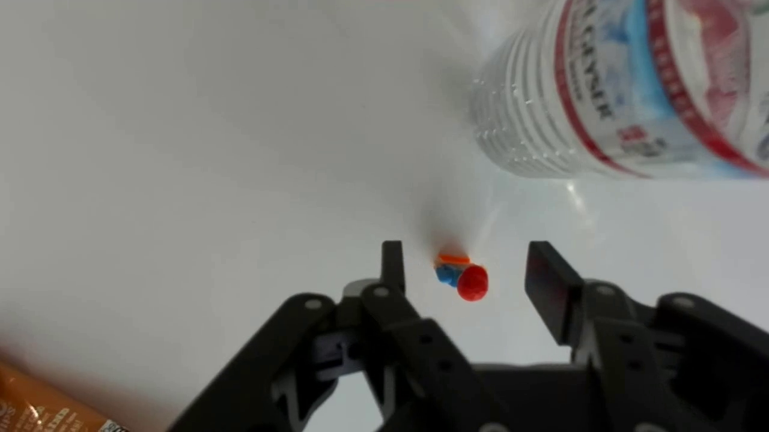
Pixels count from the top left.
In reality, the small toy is 1.3cm wide.
